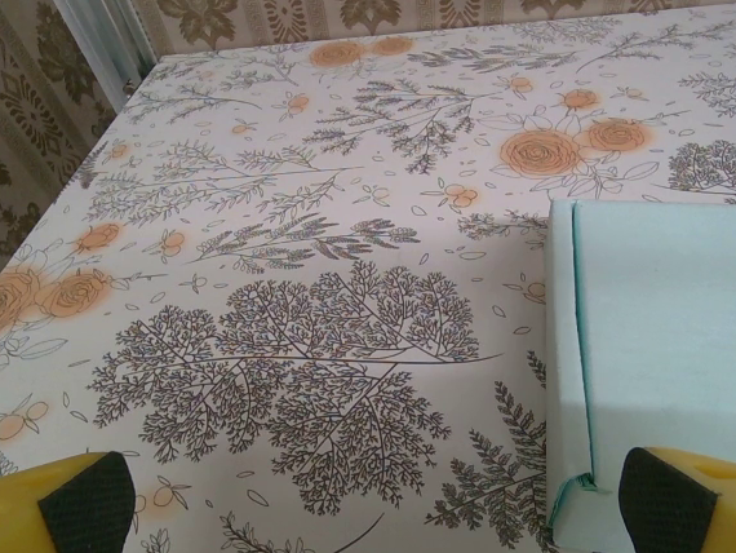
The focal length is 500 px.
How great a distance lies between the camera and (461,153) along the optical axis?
0.891ft

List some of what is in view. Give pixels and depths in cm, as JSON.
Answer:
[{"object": "teal box", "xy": [670, 354], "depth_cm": 13.2}]

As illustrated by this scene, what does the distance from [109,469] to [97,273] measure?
18.7cm

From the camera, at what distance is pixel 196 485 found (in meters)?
0.17

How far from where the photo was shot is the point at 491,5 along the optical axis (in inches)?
15.53

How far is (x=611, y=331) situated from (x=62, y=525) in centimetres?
13.3

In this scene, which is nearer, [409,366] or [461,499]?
[461,499]

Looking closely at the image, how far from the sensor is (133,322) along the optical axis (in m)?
0.22

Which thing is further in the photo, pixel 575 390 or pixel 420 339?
pixel 420 339

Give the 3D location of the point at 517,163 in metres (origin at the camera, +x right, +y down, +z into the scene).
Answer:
(0.076, -0.058, 0.260)

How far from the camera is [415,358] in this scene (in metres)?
0.19

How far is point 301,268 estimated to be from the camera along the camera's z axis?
0.755 ft

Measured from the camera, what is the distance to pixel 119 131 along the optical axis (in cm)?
33.7

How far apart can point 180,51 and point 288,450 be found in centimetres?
40.0

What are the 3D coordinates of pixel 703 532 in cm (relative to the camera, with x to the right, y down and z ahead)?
(4.8, 3.7, 7.0)

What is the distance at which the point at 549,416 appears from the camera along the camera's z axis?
0.491 ft

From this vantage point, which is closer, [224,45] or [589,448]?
[589,448]

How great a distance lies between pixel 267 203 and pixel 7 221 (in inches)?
8.13
